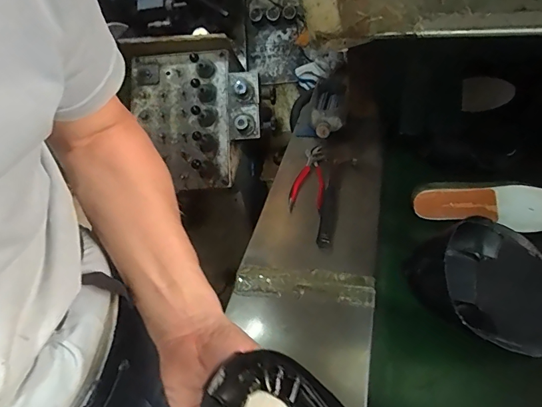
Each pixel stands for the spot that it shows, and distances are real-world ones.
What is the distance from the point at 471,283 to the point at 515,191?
181 millimetres

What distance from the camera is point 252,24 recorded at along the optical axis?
1.257 metres

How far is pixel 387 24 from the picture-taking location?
40.4 cm

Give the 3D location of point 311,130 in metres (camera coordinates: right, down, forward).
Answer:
(0.101, -0.177, 0.949)

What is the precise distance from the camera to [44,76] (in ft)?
0.791

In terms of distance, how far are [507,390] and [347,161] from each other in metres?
0.478

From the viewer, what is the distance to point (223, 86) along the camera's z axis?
982 mm

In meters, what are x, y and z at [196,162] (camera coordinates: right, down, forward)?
(-0.159, -0.091, 0.886)

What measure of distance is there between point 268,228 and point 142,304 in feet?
1.306

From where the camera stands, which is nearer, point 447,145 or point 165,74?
point 447,145

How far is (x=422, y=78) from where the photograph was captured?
2.882 feet

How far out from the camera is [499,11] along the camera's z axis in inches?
14.86

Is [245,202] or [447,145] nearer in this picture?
[447,145]

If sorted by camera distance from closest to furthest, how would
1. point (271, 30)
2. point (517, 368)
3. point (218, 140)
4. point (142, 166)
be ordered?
point (142, 166) < point (517, 368) < point (218, 140) < point (271, 30)

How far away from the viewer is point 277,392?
0.244 meters

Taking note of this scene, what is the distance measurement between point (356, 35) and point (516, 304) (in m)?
0.453

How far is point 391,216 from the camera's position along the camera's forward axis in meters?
0.799

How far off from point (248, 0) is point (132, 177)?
1.075 m

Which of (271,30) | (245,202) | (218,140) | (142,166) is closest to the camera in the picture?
(142,166)

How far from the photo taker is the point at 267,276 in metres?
0.663

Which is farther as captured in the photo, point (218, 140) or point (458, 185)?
point (218, 140)

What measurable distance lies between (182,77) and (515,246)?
82.3cm

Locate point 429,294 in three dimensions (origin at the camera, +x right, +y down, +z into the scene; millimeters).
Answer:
(234, 134, 577)
